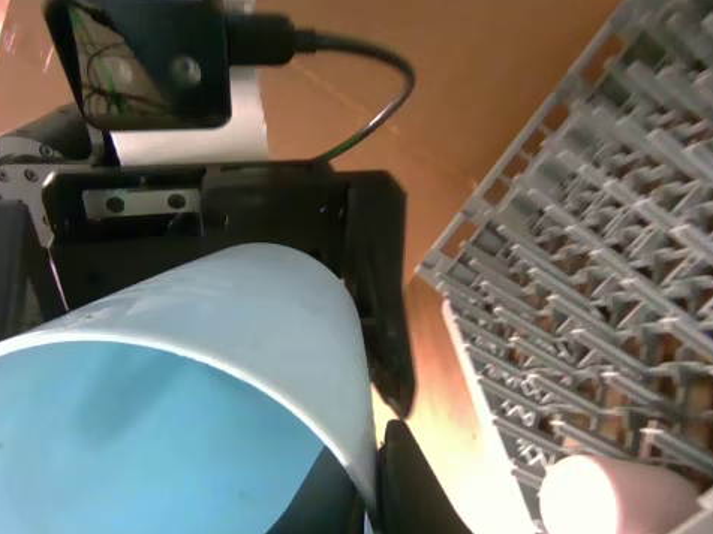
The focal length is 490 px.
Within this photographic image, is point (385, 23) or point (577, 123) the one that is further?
point (385, 23)

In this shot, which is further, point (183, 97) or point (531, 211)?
point (531, 211)

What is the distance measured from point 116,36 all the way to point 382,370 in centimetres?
12.0

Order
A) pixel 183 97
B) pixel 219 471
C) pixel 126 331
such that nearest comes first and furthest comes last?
1. pixel 126 331
2. pixel 219 471
3. pixel 183 97

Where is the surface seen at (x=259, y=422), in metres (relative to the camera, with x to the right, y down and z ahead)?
(-0.025, 0.040, 0.126)

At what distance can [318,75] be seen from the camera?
786 millimetres

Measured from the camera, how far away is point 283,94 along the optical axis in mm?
800

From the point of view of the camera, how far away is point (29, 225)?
0.145 meters

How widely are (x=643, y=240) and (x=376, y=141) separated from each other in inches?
18.89

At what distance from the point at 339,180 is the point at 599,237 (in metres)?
0.442

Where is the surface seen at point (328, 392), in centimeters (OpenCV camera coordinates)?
(-0.4, 2.0, 7.9)

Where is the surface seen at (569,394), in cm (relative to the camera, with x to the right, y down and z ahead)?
(20.2, 12.0, 45.2)

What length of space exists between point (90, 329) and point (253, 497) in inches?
2.67

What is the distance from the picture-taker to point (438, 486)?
2.60 inches

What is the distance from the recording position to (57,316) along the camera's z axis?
0.160 metres

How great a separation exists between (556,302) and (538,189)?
19.9cm

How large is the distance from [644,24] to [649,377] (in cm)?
41.6

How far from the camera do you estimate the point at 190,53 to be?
0.141 meters

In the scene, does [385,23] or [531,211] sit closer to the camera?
[531,211]

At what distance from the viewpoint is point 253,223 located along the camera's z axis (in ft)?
0.562

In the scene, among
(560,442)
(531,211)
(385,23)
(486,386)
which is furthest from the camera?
(385,23)

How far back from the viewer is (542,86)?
785 millimetres

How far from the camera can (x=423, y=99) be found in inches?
31.52
